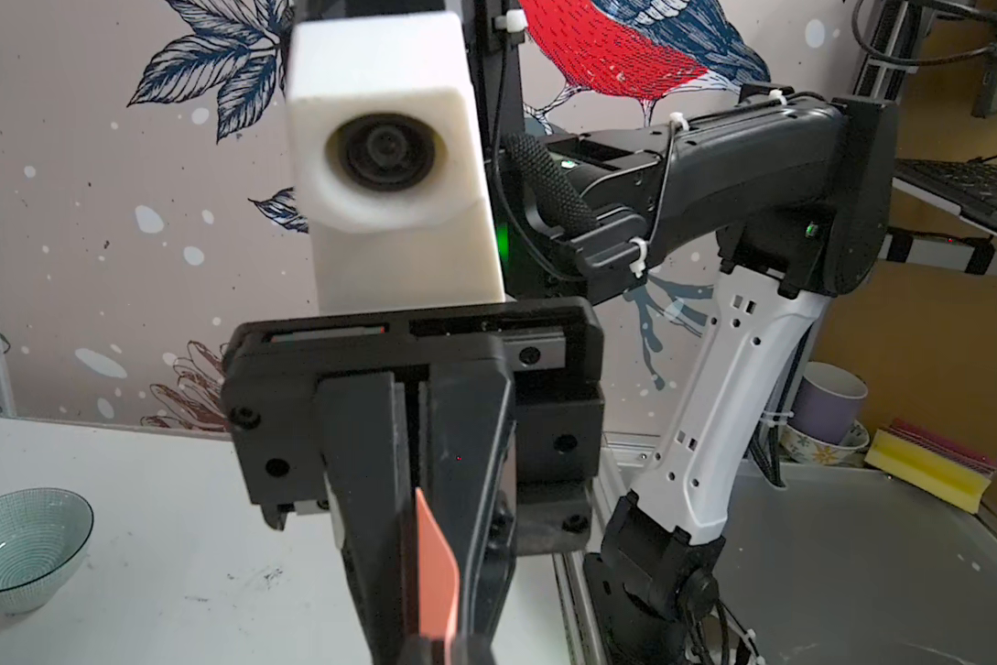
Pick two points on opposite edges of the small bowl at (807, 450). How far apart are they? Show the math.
Physical span ~ 11.7 cm
Opposite edges: (784, 447), (869, 441)
Apparent span = sqrt((869 - 784)**2 + (447 - 441)**2) = 85 px
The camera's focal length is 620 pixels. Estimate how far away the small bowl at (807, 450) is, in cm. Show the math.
Depth = focal length * physical span / apparent span = 620 * 11.7 / 85 = 85.3 cm
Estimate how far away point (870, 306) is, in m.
0.833
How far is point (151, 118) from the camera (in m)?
0.681
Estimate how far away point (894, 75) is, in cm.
65.3
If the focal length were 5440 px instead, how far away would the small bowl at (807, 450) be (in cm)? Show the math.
Depth = focal length * physical span / apparent span = 5440 * 11.7 / 85 = 748.8 cm
